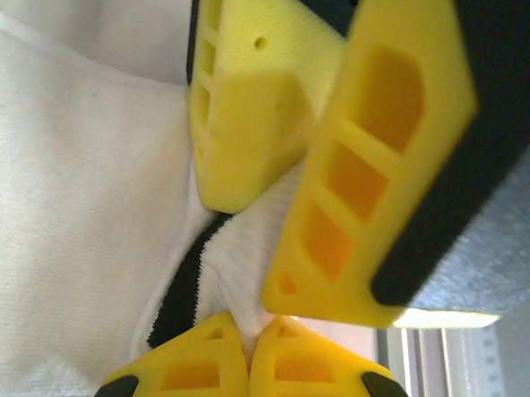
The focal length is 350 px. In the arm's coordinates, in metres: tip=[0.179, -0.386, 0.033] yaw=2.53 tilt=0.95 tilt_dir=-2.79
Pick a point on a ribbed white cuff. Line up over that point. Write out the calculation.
Ribbed white cuff: at (252, 251)
Going straight down, the gripper lands at: (249, 336)
Error right in the image ≈ -0.006 m
Error up in the image ≈ 0.022 m
Image right, in the arm's axes = (cos(yaw), sin(yaw)) = (cos(2.53), sin(2.53)) = (-0.819, 0.574)
Image up, in the arm's axes = (-sin(yaw), cos(yaw)) = (-0.574, -0.819)
Move = error right · image right + error up · image up = -0.006 · (-0.819, 0.574) + 0.022 · (-0.574, -0.819) = (-0.008, -0.021) m
Goal = tip + move = (0.179, -0.386) + (-0.008, -0.021) = (0.171, -0.407) m
Distance to move = √((-0.008)² + (-0.021)²) = 0.022 m
Lined up before moving (within 0.02 m)? 0.022 ≥ 0.02, so no
